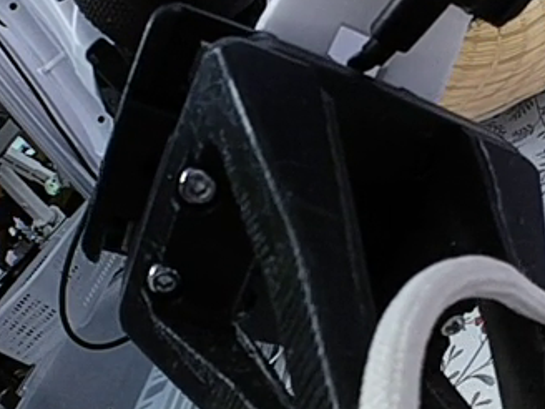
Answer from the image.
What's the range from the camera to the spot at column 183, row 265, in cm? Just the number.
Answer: 10.7
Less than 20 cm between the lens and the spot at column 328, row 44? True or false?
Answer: True.
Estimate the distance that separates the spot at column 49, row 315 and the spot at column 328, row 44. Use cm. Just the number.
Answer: 76.5
